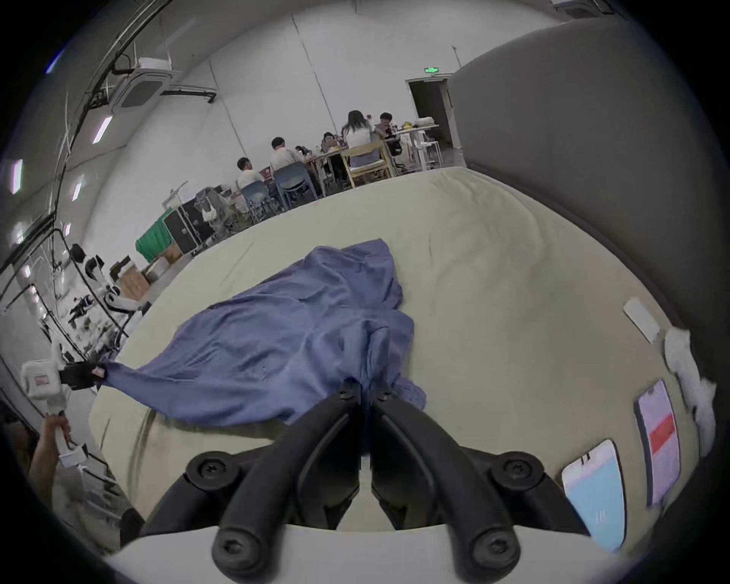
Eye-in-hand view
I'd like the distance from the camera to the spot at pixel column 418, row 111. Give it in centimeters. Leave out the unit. 464.5
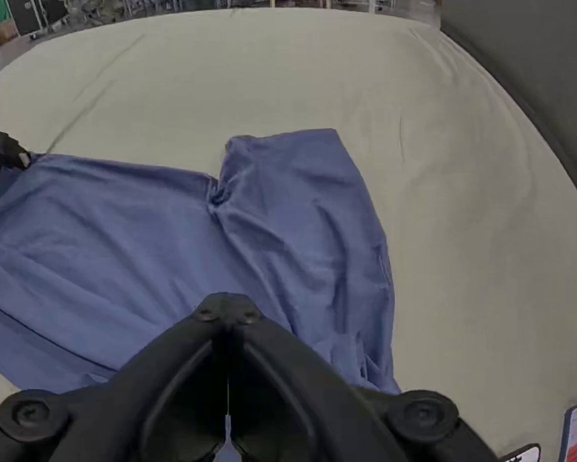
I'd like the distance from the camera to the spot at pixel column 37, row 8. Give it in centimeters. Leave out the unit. 234.8
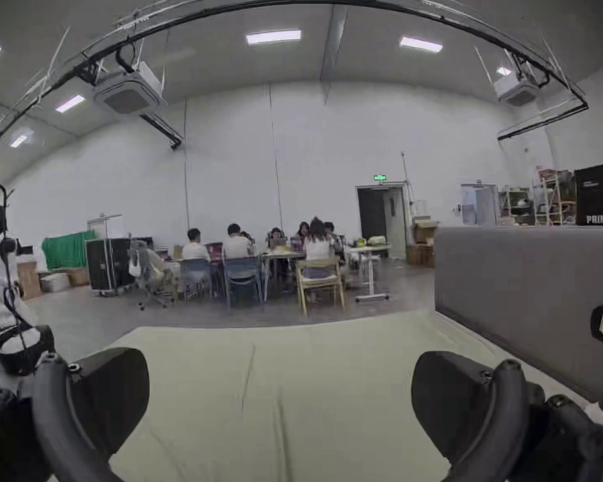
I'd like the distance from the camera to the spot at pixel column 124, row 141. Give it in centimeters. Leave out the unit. 580.6
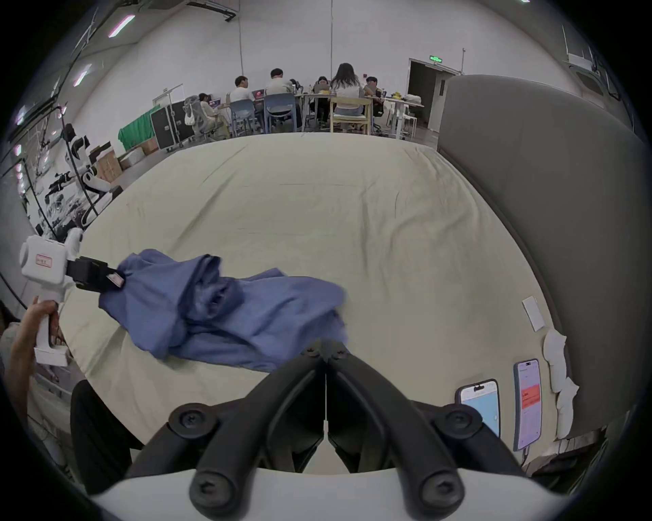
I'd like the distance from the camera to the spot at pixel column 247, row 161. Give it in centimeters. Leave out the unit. 70.2
